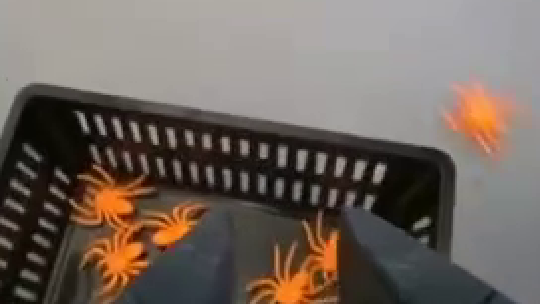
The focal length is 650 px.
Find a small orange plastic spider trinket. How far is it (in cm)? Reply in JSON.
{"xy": [479, 120], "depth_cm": 27.4}
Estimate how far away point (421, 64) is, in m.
0.29
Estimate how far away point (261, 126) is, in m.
0.22
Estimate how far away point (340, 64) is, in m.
0.29
